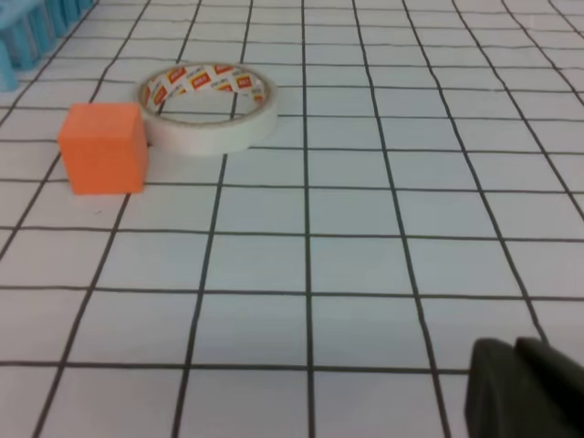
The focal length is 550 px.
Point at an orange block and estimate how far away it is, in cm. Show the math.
Position in the image: (102, 137)
Edge pixels: (103, 103), (103, 193)
Span in the image = 193 - 103 = 90 px
True span: about 4.9 cm
Depth = focal length * true span / span in the image = 550 * 4.9 / 90 = 29.9 cm
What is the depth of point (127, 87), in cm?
40.0
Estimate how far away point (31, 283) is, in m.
0.252
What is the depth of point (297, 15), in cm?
51.9
